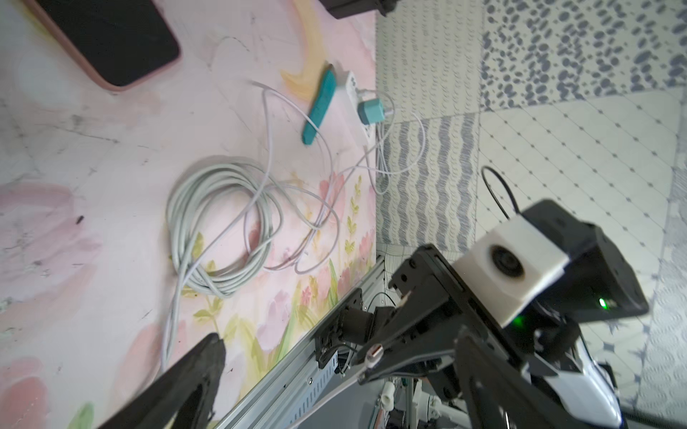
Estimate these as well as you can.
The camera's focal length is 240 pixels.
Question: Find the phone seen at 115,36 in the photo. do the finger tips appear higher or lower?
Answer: lower

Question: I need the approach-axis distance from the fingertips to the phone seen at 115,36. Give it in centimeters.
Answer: about 14.2 cm

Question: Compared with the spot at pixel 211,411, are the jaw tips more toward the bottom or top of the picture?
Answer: top

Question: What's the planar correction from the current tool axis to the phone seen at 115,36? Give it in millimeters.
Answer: 159 mm to the left, then 113 mm up

